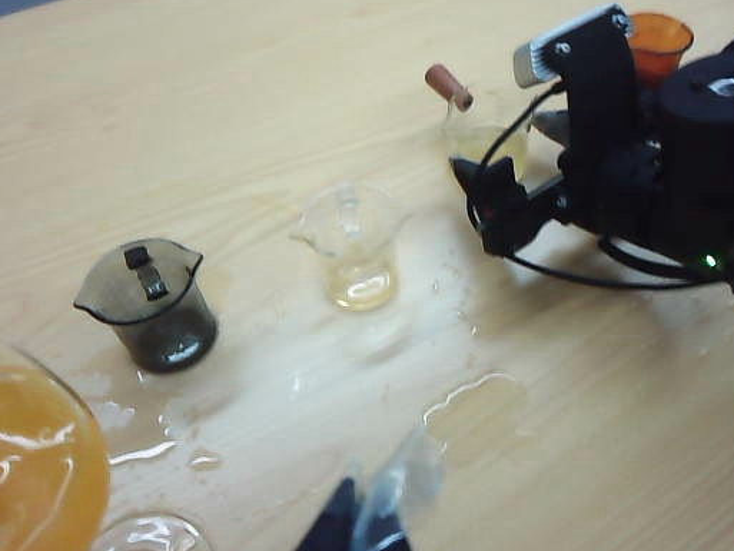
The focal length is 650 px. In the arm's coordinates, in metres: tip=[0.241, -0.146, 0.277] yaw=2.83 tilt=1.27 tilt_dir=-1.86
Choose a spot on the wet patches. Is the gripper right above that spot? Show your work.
Wet patches: at (462, 401)
Spot straight below the gripper: below the image
Error right in the image: about 0.011 m
Error up in the image: about 0.156 m
Image right, in the arm's axes = (cos(yaw), sin(yaw)) = (cos(2.83), sin(2.83)) = (-0.952, 0.307)
Image up, in the arm's axes = (-sin(yaw), cos(yaw)) = (-0.307, -0.952)
Move = error right * image right + error up * image up = 0.011 * (-0.952, 0.307) + 0.156 * (-0.307, -0.952) = (-0.058, -0.145) m
New position = tip + move = (0.241, -0.146) + (-0.058, -0.145) = (0.183, -0.291) m
Distance to move = sqrt((-0.058)^2 + (-0.145)^2) = 0.156 m
Lined up (within 0.02 m)? 0.156 >= 0.02, so no
